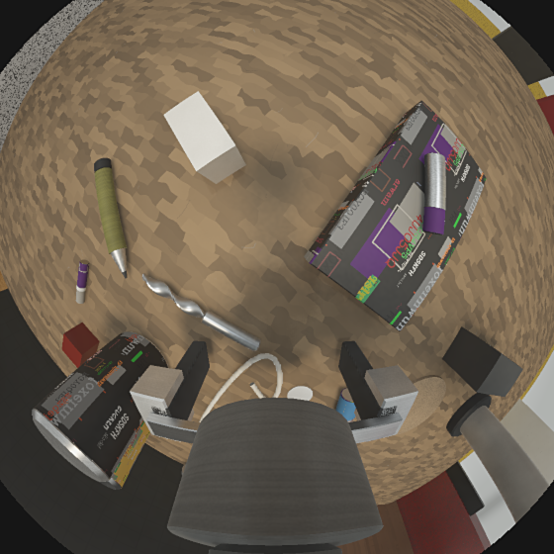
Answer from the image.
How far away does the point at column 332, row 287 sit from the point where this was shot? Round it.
15 cm

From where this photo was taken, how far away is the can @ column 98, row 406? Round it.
8 cm

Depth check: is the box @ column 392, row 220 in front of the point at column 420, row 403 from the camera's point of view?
yes

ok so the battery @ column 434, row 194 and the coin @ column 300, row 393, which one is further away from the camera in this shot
the coin

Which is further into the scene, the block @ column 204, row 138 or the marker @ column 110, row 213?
the marker

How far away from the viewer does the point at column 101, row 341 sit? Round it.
17 cm

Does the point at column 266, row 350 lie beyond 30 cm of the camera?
no

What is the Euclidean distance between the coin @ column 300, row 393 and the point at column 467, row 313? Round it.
19 cm

